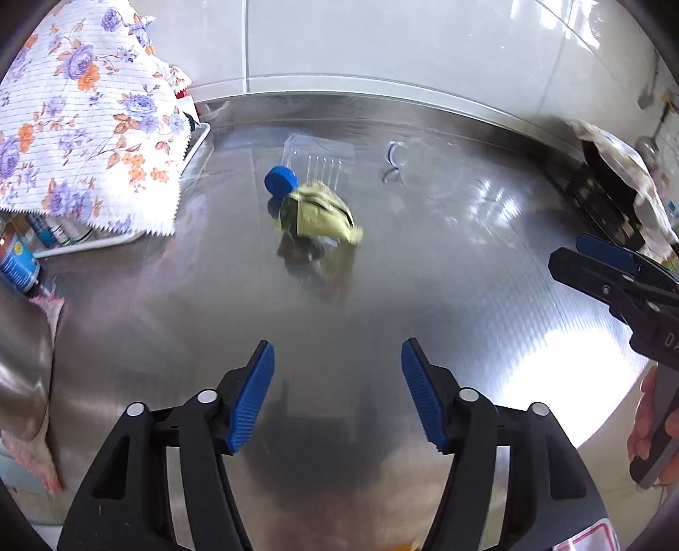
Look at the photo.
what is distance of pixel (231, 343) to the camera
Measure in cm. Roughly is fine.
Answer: Estimated at 16 centimeters.
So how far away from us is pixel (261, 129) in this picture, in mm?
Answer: Around 340 millimeters.
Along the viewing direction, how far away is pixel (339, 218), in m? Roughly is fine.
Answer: Around 0.17 meters.
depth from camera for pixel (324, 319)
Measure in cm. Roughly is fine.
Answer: It's 18 centimeters away.
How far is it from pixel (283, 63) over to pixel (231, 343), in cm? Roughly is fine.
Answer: Around 39 centimeters, point to point.
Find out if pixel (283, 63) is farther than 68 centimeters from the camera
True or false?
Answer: False.
